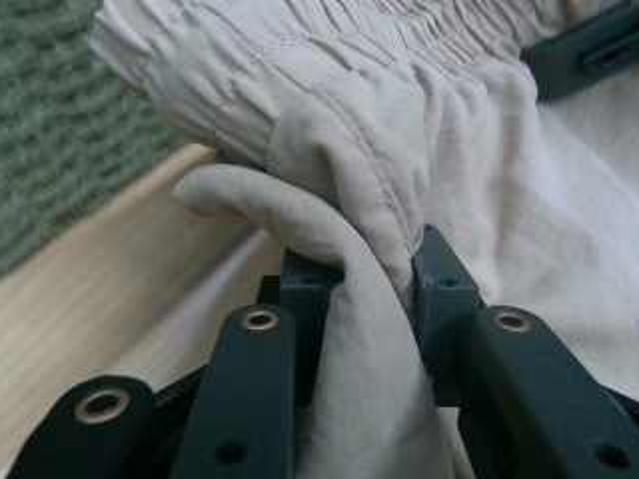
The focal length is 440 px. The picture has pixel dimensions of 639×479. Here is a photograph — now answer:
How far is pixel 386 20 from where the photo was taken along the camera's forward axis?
13.6 centimetres

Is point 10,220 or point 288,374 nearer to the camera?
point 288,374

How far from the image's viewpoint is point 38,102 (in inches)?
5.03

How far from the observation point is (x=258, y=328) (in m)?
0.07

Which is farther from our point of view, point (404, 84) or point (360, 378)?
point (404, 84)

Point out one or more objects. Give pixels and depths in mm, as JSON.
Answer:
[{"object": "beige cloth", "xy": [538, 200], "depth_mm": 137}]

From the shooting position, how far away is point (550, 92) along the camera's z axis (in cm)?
17.0

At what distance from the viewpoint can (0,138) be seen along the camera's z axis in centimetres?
12.4

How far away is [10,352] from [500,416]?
14.9 cm

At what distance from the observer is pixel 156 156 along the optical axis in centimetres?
18.8

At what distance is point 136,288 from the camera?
0.524 ft

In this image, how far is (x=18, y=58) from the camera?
0.12 m

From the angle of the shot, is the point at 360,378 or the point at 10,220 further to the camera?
the point at 10,220

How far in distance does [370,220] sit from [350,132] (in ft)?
0.06

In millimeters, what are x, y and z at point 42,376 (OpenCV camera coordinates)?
(-89, 44, 138)

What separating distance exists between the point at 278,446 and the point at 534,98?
14.5cm

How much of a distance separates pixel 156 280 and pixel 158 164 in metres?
0.06

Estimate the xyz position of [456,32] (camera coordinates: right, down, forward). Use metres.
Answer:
(0.049, -0.074, 0.154)
